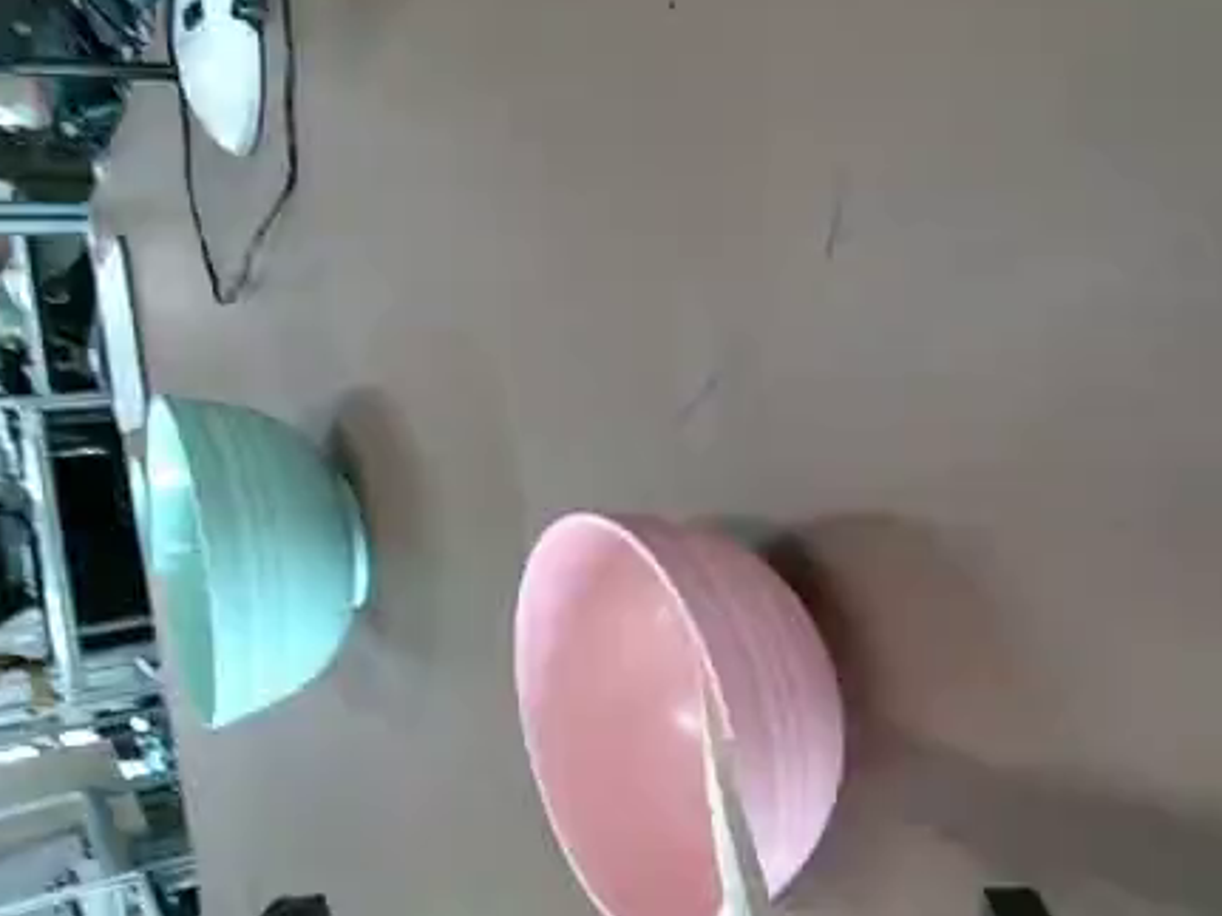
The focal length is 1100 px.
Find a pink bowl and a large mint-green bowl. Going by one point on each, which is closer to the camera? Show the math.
Pink bowl: pixel (645, 608), depth ≈ 33.9 cm
Large mint-green bowl: pixel (259, 551), depth ≈ 58.3 cm
Compare the depths: 33.9 < 58.3
Closer: pink bowl
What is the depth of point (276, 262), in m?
0.770
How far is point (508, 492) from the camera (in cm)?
47.5
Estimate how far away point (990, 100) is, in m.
0.233
